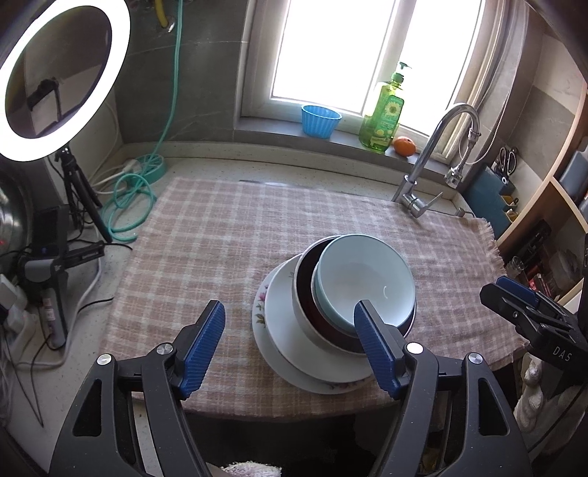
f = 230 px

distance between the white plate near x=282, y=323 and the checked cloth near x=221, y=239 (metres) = 0.187
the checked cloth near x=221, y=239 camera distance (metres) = 0.361
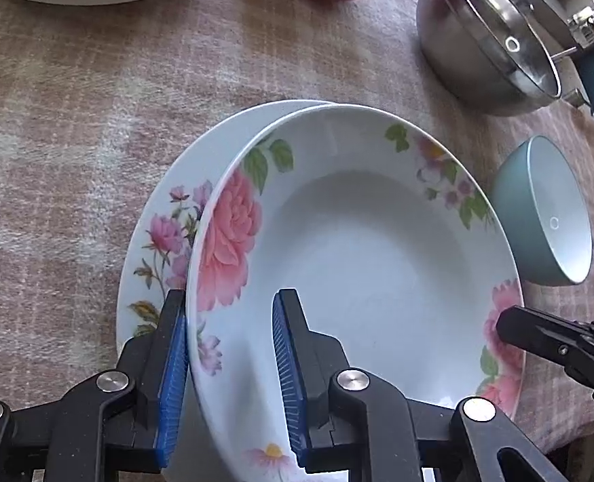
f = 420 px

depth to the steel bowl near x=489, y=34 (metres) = 0.230
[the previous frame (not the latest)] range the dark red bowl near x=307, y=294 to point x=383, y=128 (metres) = 0.541
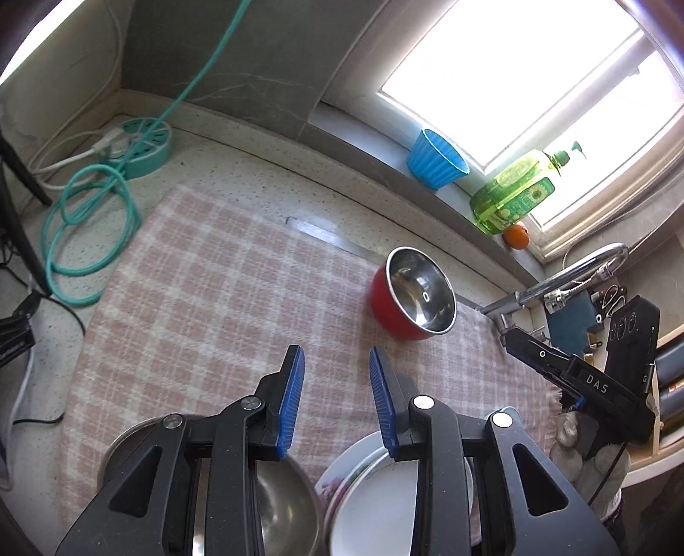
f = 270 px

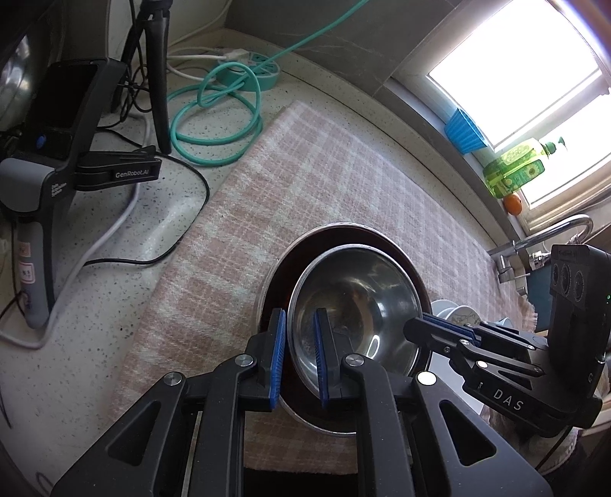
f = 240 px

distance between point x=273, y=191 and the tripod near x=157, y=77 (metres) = 0.176
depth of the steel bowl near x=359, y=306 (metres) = 0.177
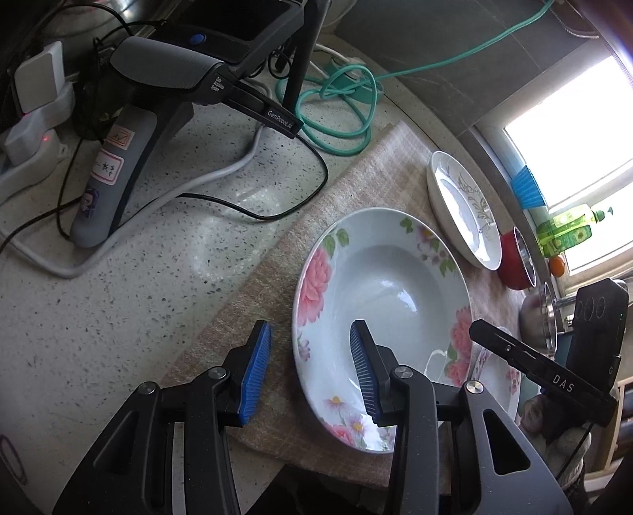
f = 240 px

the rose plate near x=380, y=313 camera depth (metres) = 0.184
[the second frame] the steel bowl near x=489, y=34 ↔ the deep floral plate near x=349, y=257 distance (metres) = 0.183
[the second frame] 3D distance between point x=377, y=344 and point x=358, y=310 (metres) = 0.018
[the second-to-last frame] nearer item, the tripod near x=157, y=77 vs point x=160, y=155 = tripod near x=157, y=77
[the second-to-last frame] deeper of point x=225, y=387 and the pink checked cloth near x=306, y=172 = pink checked cloth near x=306, y=172
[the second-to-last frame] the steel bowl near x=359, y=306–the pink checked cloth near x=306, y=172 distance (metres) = 0.156
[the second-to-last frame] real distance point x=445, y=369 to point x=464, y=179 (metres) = 0.454
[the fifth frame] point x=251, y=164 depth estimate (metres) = 0.208
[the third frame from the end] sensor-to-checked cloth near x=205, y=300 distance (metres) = 0.216
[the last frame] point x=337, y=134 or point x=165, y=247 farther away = point x=337, y=134
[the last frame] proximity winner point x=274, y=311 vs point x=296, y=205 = point x=274, y=311
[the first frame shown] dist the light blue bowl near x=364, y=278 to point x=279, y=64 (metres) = 0.623
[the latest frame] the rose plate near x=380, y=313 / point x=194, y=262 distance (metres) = 0.147
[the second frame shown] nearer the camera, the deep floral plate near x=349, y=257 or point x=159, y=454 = point x=159, y=454
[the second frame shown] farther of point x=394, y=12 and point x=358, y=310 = point x=394, y=12
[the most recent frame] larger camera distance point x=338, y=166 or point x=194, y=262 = point x=338, y=166
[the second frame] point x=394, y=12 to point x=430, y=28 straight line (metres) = 0.052
